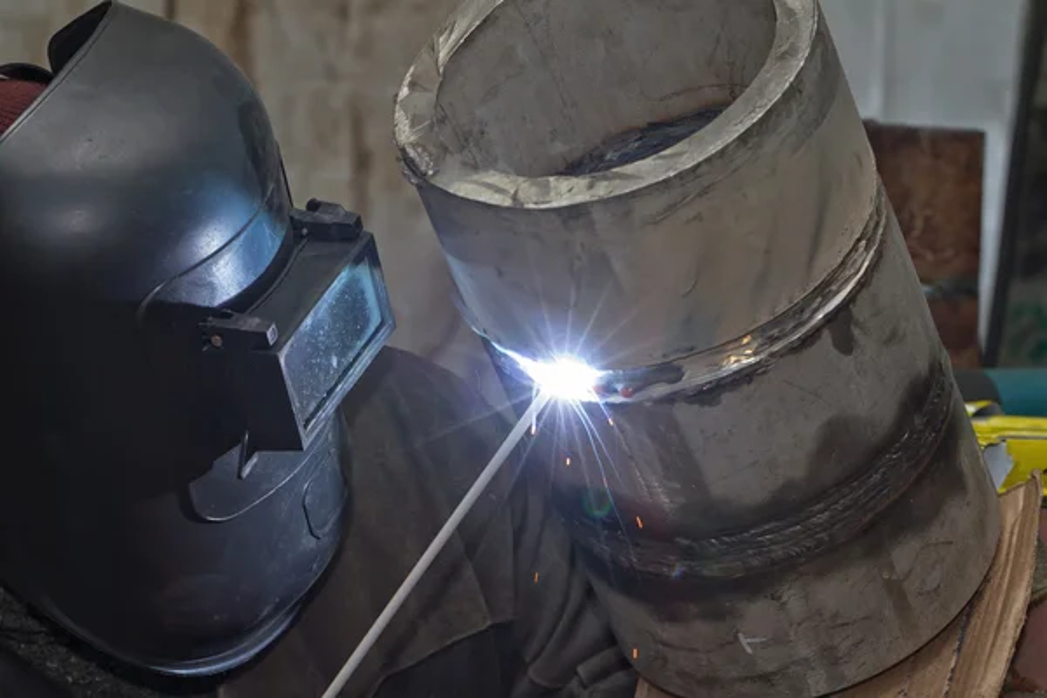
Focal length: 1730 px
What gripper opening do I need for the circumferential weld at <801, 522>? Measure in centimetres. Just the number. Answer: 2.4
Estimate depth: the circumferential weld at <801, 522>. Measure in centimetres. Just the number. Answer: 85.4
